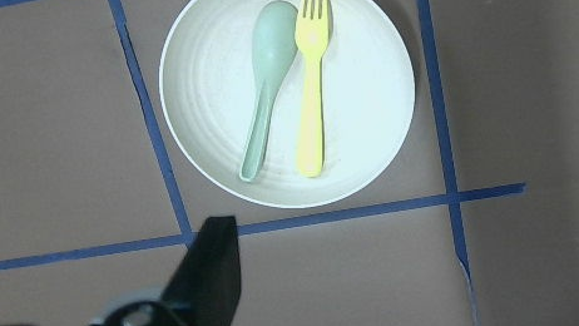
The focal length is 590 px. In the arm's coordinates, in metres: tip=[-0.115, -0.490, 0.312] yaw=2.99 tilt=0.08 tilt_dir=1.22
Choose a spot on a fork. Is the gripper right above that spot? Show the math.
Fork: at (312, 20)
Spot straight below the gripper: (400, 21)
Error right in the image ≈ -0.067 m
Error up in the image ≈ 0.005 m
Image right, in the arm's axes = (cos(yaw), sin(yaw)) = (cos(2.99), sin(2.99)) = (-0.989, 0.151)
Image up, in the arm's axes = (-sin(yaw), cos(yaw)) = (-0.151, -0.989)
Move = error right × image right + error up × image up = -0.067 × (-0.989, 0.151) + 0.005 × (-0.151, -0.989) = (0.066, -0.015) m
Goal = tip + move = (-0.115, -0.490) + (0.066, -0.015) = (-0.049, -0.505) m
Distance to move = √(0.066² + (-0.015)²) = 0.068 m
Lined up (within 0.02 m)? 0.068 ≥ 0.02, so no
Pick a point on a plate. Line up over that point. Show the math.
Plate: at (206, 60)
Spot straight below the gripper: (400, 21)
Error right in the image ≈ -0.156 m
Error up in the image ≈ -0.029 m
Image right, in the arm's axes = (cos(yaw), sin(yaw)) = (cos(2.99), sin(2.99)) = (-0.989, 0.151)
Image up, in the arm's axes = (-sin(yaw), cos(yaw)) = (-0.151, -0.989)
Move = error right × image right + error up × image up = -0.156 × (-0.989, 0.151) + (-0.029) × (-0.151, -0.989) = (0.159, 0.005) m
Goal = tip + move = (-0.115, -0.490) + (0.159, 0.005) = (0.044, -0.485) m
Distance to move = √(0.159² + 0.005²) = 0.159 m
Lined up already (within 0.02 m)? 0.159 ≥ 0.02, so no
